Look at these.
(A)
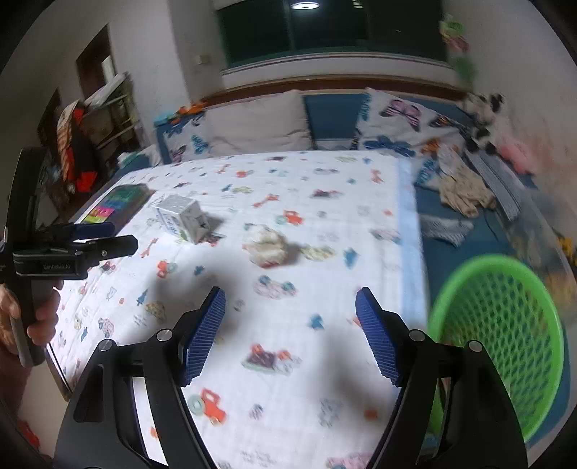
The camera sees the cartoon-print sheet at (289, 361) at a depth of nineteen centimetres.
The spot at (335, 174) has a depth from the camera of forty-four centimetres.
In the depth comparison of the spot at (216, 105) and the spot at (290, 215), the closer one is the spot at (290, 215).
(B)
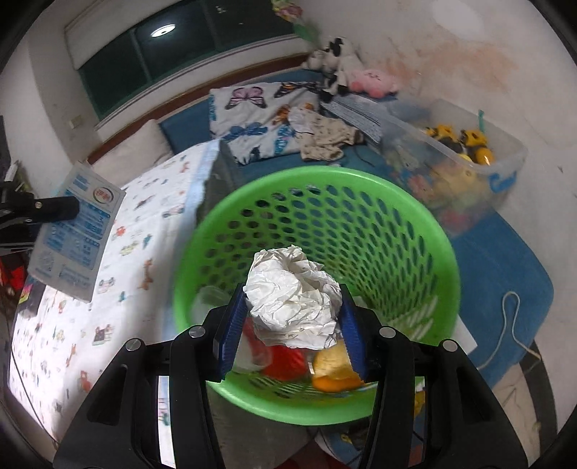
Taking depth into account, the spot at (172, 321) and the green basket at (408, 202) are twenty-eight centimetres apart.
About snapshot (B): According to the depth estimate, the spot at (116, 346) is eighteen centimetres from the camera.
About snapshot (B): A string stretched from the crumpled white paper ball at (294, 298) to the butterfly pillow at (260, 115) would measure one hundred eleven centimetres.
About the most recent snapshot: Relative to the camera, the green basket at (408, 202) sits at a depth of twenty-two centimetres.
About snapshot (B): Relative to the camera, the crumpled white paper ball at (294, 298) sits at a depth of nine centimetres.
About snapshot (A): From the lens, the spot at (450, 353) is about six centimetres away.
